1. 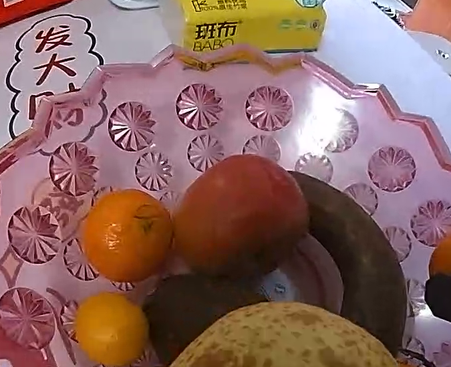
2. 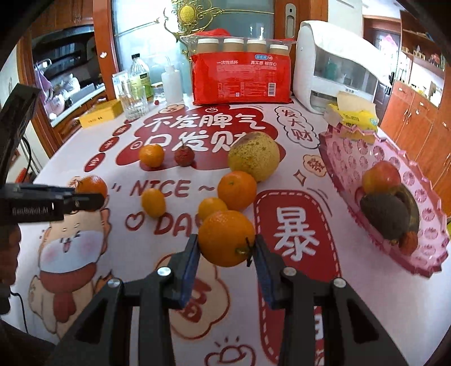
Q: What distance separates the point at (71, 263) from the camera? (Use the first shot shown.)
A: 19.1 cm
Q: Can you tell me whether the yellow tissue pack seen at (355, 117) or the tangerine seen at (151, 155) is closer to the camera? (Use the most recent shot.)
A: the tangerine
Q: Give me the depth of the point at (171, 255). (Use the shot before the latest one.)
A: 19.4 cm
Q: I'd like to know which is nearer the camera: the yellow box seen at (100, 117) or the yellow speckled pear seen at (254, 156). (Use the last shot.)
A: the yellow speckled pear
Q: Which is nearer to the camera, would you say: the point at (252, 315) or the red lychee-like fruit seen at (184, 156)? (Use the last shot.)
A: the point at (252, 315)
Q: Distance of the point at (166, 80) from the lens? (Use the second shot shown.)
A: 42.1 cm
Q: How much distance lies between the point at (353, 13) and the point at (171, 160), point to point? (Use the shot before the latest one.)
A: 36.5 cm
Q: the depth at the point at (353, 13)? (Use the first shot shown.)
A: 47.9 cm
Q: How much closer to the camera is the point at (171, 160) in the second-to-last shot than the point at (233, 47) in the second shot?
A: 8.5 cm
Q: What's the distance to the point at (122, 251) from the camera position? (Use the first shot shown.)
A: 18.0 cm
